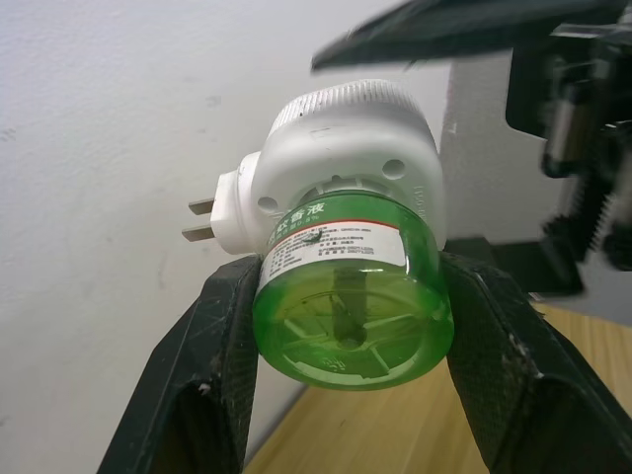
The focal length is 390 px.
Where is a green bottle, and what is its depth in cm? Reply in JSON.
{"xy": [352, 313], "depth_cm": 7.6}
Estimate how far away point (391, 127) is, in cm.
9.3
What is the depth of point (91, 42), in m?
0.204
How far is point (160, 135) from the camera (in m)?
0.250
